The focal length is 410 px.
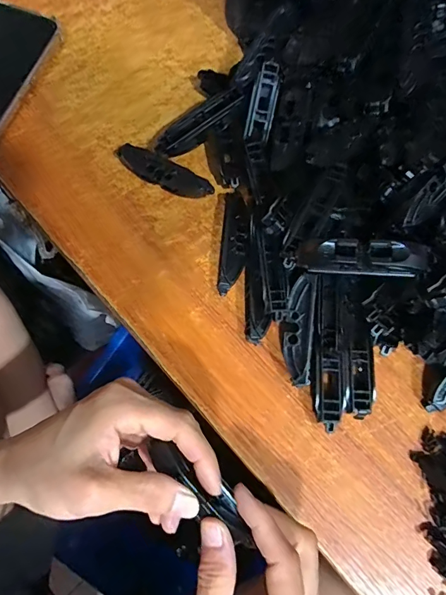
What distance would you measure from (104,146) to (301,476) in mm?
294

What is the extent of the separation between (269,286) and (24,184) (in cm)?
21.5

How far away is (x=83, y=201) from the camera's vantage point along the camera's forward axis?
1.074 ft

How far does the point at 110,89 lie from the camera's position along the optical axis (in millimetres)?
360

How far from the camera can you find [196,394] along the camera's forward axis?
0.936 ft

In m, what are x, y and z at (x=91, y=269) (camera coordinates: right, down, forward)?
(-0.100, -0.022, 0.312)

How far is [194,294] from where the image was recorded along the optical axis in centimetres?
30.9

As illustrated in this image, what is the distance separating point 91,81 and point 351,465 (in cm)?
37.1

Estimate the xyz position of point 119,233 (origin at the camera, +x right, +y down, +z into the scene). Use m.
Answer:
(-0.080, -0.050, 0.320)

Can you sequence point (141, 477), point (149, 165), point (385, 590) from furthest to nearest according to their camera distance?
1. point (149, 165)
2. point (385, 590)
3. point (141, 477)

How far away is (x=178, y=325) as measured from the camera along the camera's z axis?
0.986 feet

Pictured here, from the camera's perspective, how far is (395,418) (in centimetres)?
28.8

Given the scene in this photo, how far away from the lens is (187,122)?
0.315 m

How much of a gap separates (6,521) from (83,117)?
1.171ft

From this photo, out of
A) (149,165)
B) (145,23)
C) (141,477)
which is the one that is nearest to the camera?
(141,477)

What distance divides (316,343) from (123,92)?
0.270 m

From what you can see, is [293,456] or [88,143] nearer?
[293,456]

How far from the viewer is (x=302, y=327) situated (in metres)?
0.278

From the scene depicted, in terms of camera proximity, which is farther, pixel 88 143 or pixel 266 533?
pixel 88 143

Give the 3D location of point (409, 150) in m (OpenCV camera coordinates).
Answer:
(0.119, -0.093, 0.264)

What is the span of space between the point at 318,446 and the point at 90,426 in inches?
6.06

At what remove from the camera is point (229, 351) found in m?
0.296

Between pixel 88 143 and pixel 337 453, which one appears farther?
pixel 88 143
